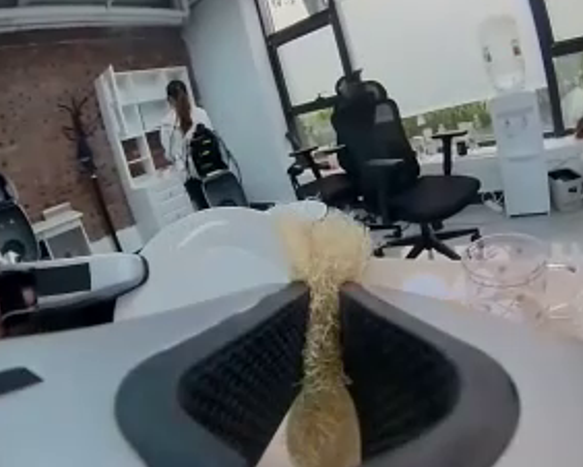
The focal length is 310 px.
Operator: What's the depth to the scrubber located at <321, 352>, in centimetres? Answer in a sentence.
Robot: The scrubber located at <321, 352> has a depth from the camera of 12.1 cm.
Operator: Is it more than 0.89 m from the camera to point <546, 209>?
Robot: yes
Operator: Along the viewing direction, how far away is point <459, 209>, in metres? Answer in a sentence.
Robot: Looking through the camera, point <459, 209> is about 1.406 m away.
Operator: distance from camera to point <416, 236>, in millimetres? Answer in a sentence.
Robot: From where the picture was taken, point <416, 236> is about 1788 mm away.
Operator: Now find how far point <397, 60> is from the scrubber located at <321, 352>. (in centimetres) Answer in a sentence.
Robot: The real-world distance between the scrubber located at <321, 352> and point <397, 60> is approximately 285.3 cm.
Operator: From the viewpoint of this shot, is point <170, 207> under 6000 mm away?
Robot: yes
